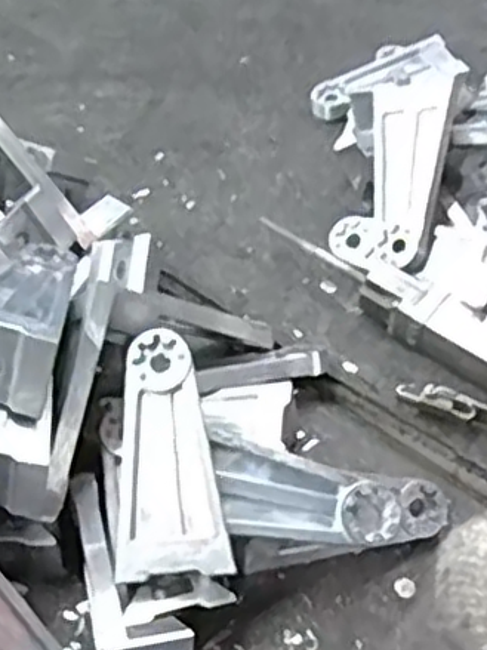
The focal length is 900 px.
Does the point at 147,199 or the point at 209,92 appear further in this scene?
the point at 209,92

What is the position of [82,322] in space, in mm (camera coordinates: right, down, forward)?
(-64, -1, 356)

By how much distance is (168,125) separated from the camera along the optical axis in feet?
1.871

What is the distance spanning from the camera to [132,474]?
337 mm

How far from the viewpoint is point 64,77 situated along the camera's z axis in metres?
0.597

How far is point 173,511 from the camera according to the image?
0.330 m

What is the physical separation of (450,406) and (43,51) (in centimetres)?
37.4

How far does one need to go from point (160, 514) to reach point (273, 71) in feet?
1.248

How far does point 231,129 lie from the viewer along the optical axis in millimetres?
575

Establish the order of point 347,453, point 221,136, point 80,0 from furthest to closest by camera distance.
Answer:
point 80,0 → point 221,136 → point 347,453

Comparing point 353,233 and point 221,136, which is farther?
point 221,136

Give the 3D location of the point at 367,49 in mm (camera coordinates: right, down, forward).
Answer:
(85, -189, 645)

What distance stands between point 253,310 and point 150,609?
0.184m

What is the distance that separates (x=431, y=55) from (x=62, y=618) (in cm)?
43.2

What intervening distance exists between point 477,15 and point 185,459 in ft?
1.629

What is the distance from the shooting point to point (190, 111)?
581 mm

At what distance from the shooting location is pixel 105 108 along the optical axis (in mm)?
573

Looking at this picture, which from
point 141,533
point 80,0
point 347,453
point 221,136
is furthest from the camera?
point 80,0

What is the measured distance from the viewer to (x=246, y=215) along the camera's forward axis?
1.696 ft

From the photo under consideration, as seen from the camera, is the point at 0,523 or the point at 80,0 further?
the point at 80,0

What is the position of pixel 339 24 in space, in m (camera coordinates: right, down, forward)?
(0.068, -0.213, 0.668)

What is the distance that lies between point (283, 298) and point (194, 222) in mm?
72

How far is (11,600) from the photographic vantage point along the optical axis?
316 millimetres
